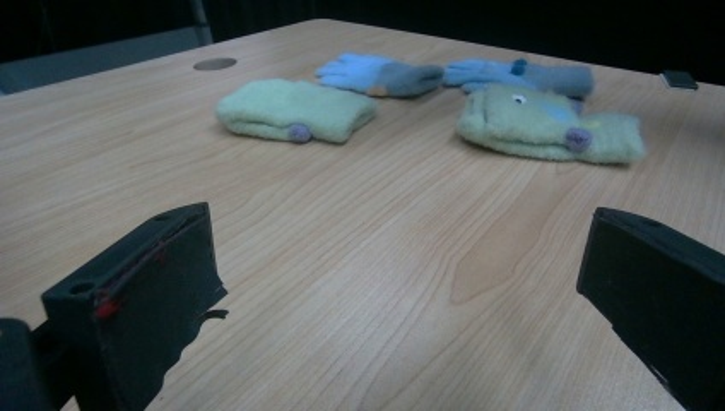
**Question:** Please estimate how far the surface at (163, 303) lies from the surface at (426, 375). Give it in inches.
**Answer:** 3.8 in

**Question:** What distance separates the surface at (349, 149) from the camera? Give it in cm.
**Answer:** 26.3 cm

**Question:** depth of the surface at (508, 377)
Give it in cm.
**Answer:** 13.1 cm

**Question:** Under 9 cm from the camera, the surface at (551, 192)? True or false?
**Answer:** false

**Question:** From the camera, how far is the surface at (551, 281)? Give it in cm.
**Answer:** 16.5 cm

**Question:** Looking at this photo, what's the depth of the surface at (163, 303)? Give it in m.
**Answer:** 0.069 m

